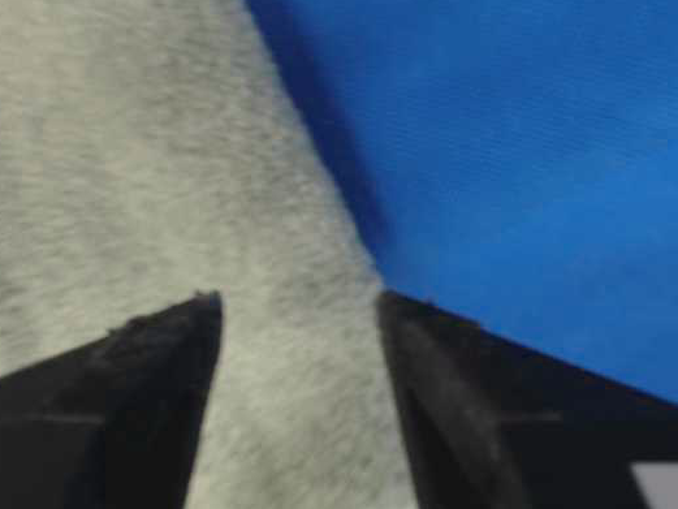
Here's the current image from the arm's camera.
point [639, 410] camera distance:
9.2 centimetres
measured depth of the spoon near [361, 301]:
Not in the image
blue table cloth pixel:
[522, 123]
